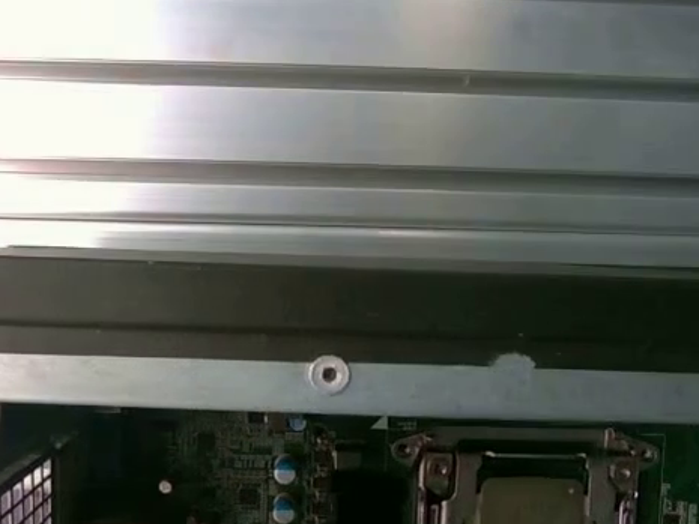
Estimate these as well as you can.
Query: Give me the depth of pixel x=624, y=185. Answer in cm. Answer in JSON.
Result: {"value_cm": 25.8}
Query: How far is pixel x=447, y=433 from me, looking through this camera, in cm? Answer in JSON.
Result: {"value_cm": 22.9}
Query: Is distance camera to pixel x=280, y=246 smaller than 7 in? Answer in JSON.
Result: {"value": false}
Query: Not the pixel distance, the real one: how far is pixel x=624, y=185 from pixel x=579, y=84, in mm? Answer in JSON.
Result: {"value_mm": 47}
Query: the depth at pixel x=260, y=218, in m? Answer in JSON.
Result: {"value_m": 0.249}
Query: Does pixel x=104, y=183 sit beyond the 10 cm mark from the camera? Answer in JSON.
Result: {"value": true}
